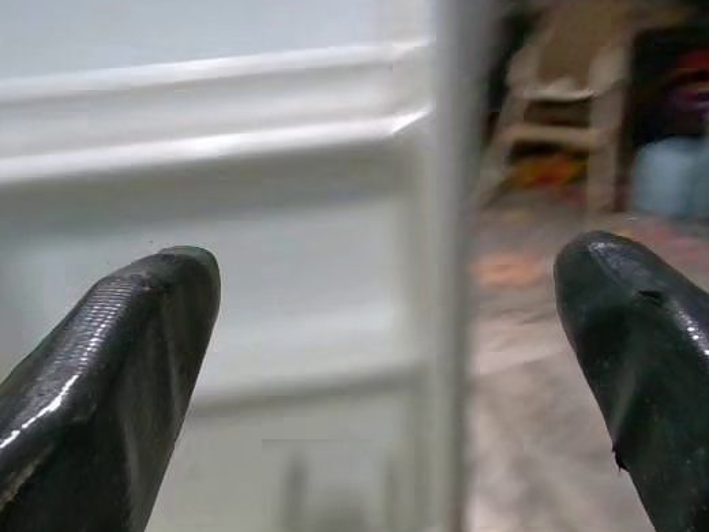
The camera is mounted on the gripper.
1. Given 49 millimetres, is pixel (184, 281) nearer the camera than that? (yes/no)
no
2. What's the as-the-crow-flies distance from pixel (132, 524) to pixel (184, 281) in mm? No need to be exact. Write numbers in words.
thirty-two millimetres
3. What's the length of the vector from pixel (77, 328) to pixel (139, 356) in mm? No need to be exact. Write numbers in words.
nine millimetres
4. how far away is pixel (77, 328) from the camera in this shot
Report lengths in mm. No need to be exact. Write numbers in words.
sixty-eight millimetres
